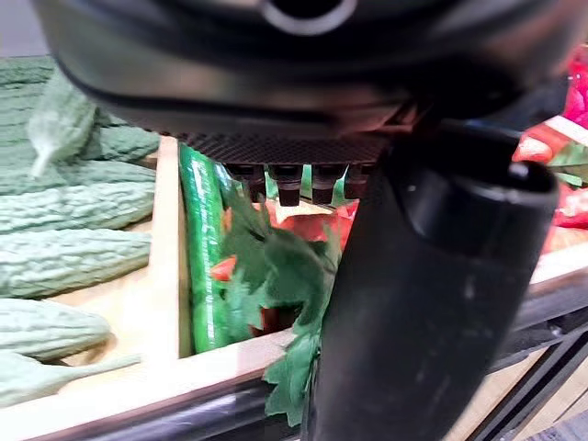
From the viewpoint of this photo, the surface at x=283, y=244 is 13.3 cm away.
Of the surface at x=311, y=295 and the surface at x=536, y=70, nearest the camera position is the surface at x=536, y=70.
Looking through the camera, the surface at x=33, y=374 is about 13.7 cm away.
The camera depth at the surface at x=314, y=289 is 12.4 cm.
The surface at x=217, y=249 has a depth from the camera of 18.9 cm.
The camera depth at the surface at x=206, y=268 is 17.9 cm.
Measured point to point, the surface at x=283, y=244 and the surface at x=33, y=374 are 14.1 cm apart.
